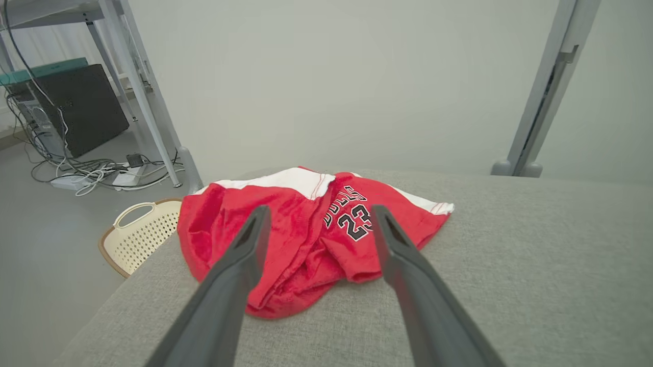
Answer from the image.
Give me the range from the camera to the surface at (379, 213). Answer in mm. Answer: approximately 99 millimetres
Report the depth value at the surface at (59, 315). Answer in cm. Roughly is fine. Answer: approximately 65 centimetres
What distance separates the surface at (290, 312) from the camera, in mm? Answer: approximately 191 millimetres
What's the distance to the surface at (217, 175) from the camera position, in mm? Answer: approximately 887 millimetres
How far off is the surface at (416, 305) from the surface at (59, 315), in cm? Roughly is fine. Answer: approximately 101 centimetres
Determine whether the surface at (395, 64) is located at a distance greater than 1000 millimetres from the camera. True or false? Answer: false
